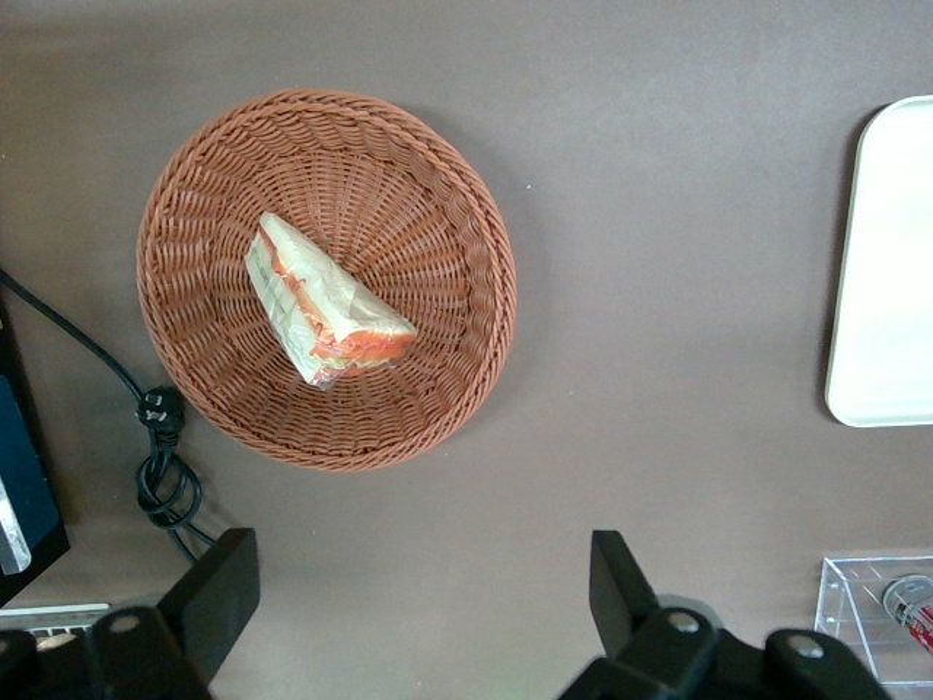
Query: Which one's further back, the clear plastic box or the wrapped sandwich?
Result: the clear plastic box
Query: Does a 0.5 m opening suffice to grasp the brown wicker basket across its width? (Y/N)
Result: Y
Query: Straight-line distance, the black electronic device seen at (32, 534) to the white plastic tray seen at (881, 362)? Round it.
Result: about 0.75 m
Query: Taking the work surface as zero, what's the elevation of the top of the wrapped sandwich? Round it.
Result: about 0.13 m
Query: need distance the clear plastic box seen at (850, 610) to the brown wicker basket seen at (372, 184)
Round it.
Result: about 0.61 m
